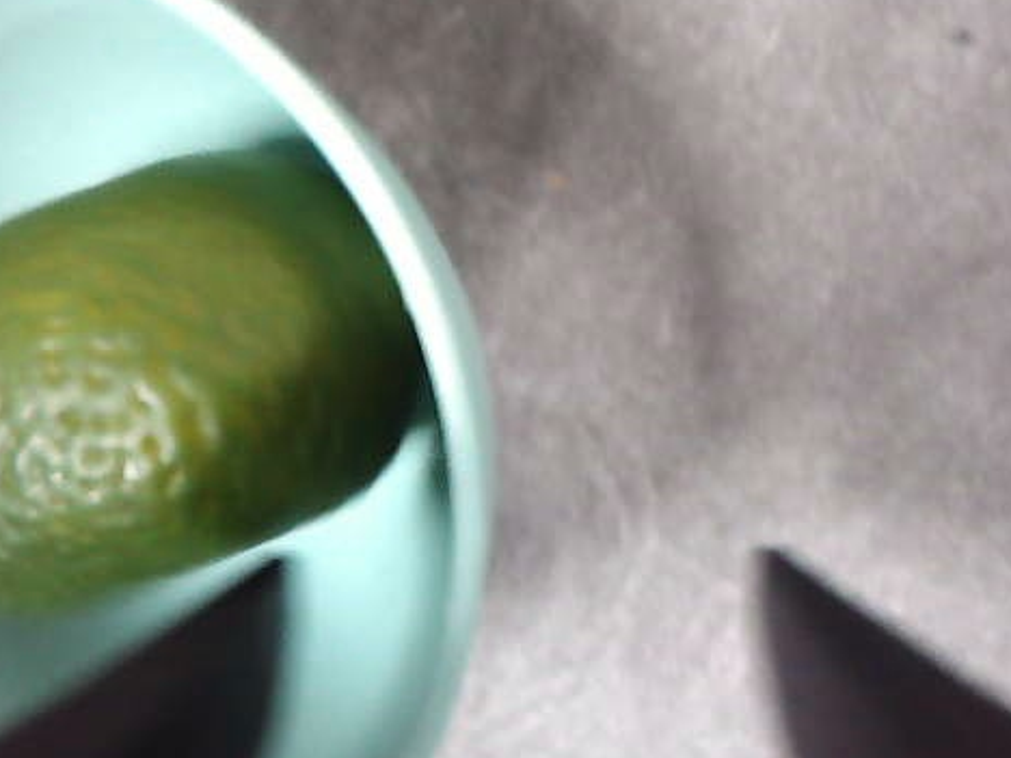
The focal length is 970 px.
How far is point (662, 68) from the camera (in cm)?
13.9
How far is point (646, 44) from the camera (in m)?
0.139
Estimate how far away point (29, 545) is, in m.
0.100
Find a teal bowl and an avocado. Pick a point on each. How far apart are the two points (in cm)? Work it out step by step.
Teal bowl: at (461, 458), depth ≈ 9.2 cm
Avocado: at (115, 415), depth ≈ 9.9 cm
Offset in the image plane ≈ 3.5 cm
Depth offset = 9.9 - 9.2 = 0.7 cm
Straight-line distance = √(offset in the image plane² + depth offset²) = √(3.5² + 0.7²) = 3.6 cm
